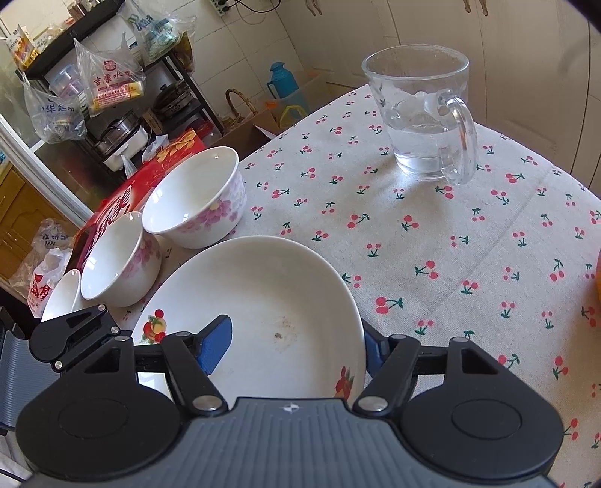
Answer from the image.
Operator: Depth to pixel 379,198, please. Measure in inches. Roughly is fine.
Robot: 8
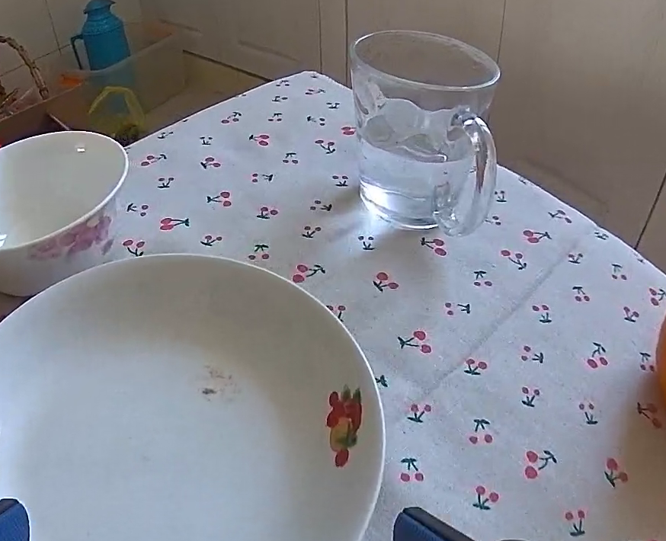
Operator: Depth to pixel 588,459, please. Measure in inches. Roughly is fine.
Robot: 9
